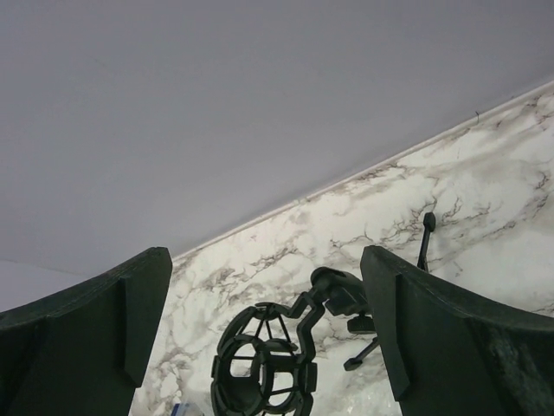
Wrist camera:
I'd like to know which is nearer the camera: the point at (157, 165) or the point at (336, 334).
the point at (336, 334)
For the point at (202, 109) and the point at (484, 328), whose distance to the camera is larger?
the point at (202, 109)
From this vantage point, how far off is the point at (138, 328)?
11.4 cm
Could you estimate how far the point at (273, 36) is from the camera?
31.1 cm
